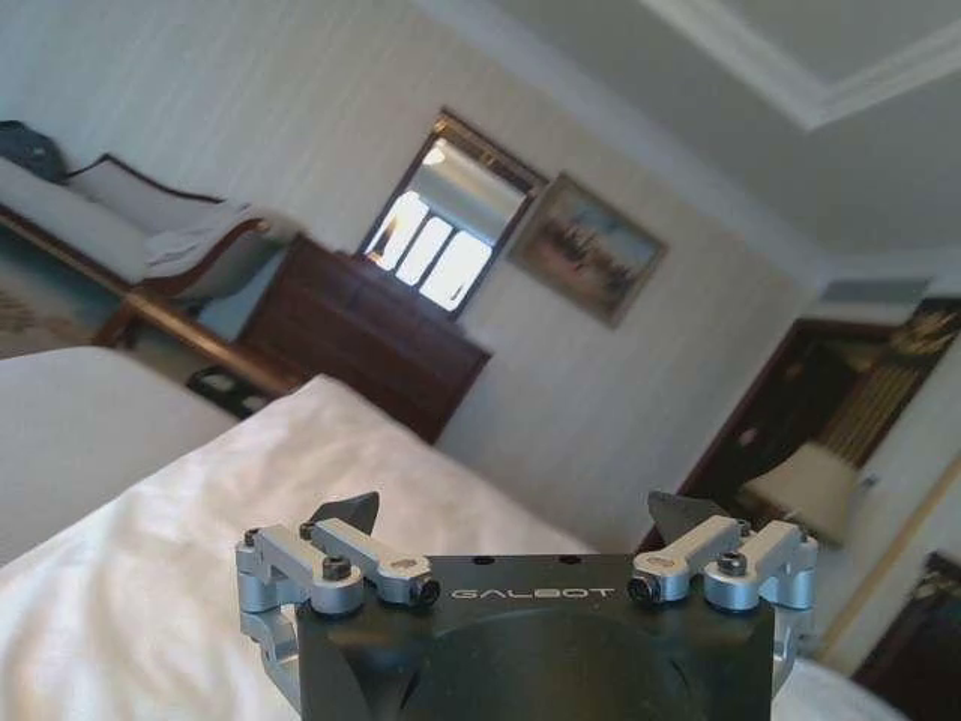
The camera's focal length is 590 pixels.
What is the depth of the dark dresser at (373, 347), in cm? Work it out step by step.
True span ~ 113.8 cm
Opposite edges: (269, 285), (461, 399)
Span in pixels = sqrt((461 - 269)**2 + (399 - 285)**2) = 223 px
Depth = focal length * true span / span in pixels = 590 * 113.8 / 223 = 301.1 cm
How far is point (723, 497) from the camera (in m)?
3.605
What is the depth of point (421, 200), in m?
3.412
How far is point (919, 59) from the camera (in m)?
2.063
